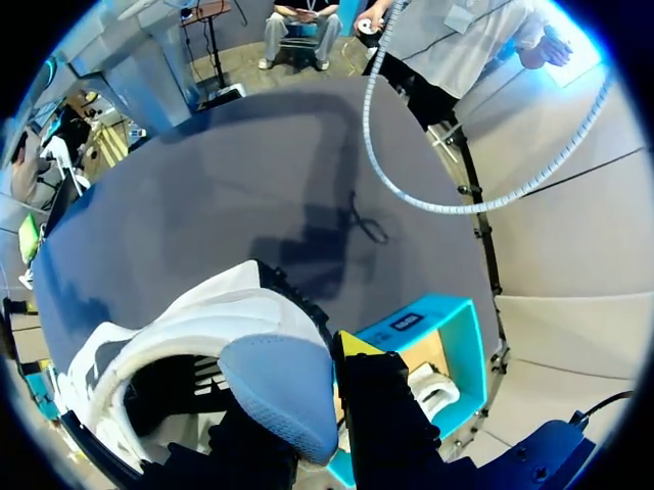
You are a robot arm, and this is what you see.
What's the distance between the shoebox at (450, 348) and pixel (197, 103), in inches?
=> 52.9 in
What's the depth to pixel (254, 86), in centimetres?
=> 126.8 cm
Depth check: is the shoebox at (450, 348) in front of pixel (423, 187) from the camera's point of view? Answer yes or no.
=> yes
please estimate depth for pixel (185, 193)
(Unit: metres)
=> 0.392 m
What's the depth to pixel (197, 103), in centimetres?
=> 72.4 cm
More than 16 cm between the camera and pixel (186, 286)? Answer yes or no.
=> yes
